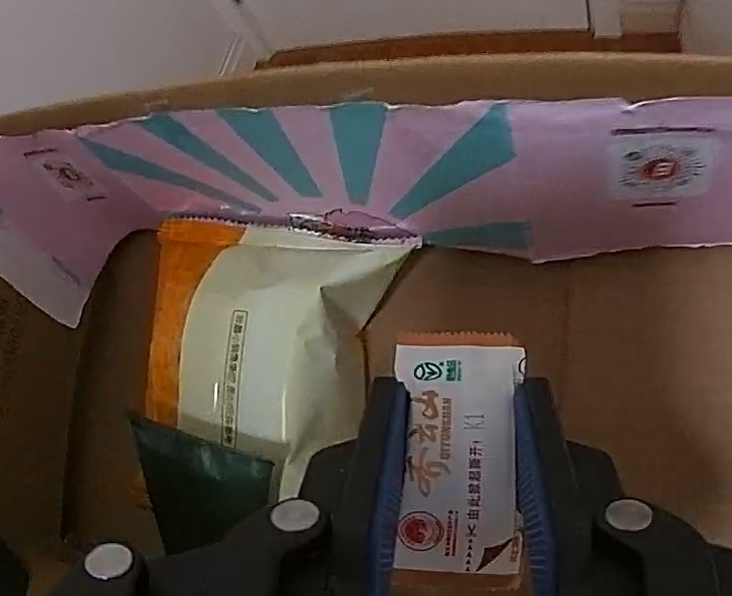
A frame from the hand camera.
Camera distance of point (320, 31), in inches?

51.5

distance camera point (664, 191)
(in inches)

6.1

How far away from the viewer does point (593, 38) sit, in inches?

43.7

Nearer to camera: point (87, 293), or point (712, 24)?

point (87, 293)

